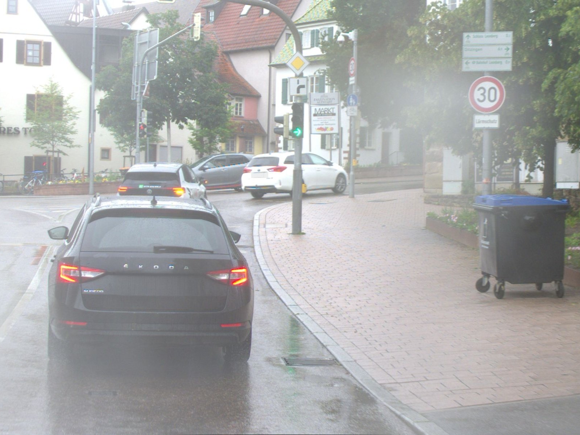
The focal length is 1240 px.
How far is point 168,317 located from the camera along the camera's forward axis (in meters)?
9.72

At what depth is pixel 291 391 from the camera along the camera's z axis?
32.1 feet

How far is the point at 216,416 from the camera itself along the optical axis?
8.72 m

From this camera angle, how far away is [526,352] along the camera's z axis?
37.3 ft

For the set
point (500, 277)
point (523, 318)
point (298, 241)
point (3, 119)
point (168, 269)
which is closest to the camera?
point (168, 269)

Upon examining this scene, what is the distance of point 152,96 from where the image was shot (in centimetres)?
4860

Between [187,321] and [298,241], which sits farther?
[298,241]

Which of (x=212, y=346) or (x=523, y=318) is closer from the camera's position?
(x=212, y=346)

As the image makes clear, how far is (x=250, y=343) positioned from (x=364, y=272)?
34.8ft

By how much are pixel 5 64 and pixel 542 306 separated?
5433cm

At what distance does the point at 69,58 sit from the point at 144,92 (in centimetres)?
1853

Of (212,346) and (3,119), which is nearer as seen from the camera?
(212,346)

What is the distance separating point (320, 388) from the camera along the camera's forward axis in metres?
9.83

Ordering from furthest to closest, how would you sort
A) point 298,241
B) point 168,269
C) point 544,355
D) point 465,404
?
1. point 298,241
2. point 544,355
3. point 168,269
4. point 465,404

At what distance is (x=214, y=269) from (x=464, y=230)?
16376 mm

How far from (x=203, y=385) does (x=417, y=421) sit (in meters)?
2.04

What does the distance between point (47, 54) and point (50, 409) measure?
63.3 metres

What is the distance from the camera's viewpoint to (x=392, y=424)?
8486mm

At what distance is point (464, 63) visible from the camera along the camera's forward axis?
81.4ft

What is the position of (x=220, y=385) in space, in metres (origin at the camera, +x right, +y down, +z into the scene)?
(-0.55, 1.33, 9.88)

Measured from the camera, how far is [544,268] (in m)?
15.9

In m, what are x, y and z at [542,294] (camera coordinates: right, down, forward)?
(3.38, 1.02, 16.64)

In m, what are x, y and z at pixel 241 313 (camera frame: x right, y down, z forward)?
(-0.38, 0.76, 9.84)
